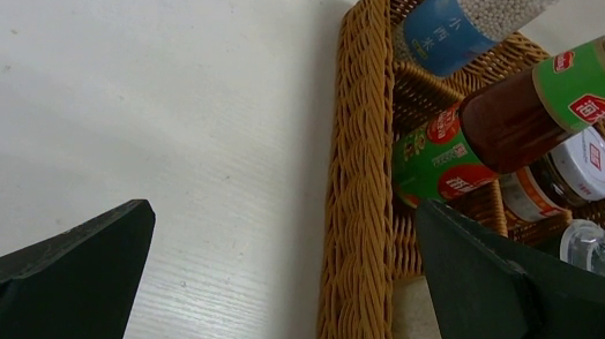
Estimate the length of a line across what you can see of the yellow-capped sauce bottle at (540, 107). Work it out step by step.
Real span: about 4.2 cm
Edges: (523, 71), (558, 143)
Span in pixels = sqrt((558 - 523)^2 + (143 - 71)^2) = 80 px
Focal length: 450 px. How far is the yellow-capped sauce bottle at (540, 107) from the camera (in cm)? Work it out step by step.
Depth = focal length * real span / span in pixels = 450 * 4.2 / 80 = 23.6 cm
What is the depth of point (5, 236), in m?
0.200
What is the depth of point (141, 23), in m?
0.287
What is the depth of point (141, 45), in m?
0.280
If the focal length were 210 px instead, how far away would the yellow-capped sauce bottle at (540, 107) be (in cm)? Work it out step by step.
Depth = focal length * real span / span in pixels = 210 * 4.2 / 80 = 11.0 cm
